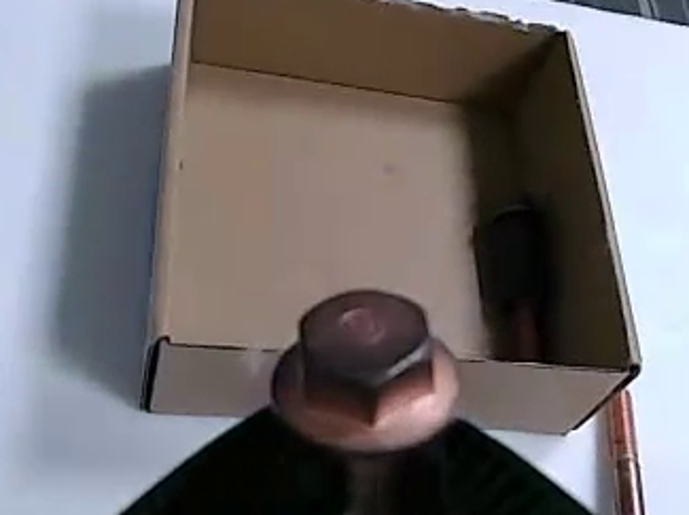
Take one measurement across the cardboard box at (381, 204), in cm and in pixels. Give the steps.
True span ≈ 15.5 cm
Edges: (159, 186), (613, 224)
Span in pixels = √((613 − 159)² + (224 − 186)²) = 456 px
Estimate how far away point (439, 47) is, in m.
0.388
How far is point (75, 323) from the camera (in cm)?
31.5
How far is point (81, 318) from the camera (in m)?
0.316
